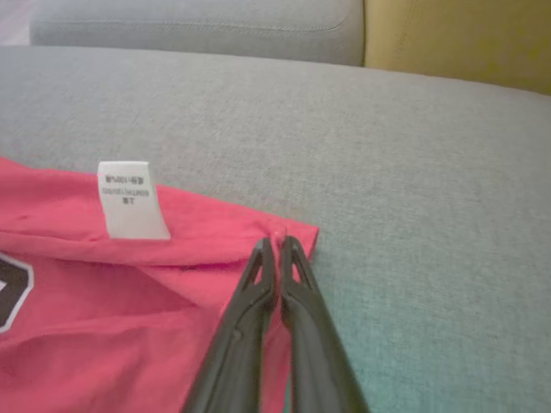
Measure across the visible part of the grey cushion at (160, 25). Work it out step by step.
Physical span ≈ 52.7 cm
Endpoints: (31, 25), (362, 25)
Apparent span = 362 − 31 = 331 px
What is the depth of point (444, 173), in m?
0.198
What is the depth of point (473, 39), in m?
0.315
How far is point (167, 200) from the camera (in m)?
0.156
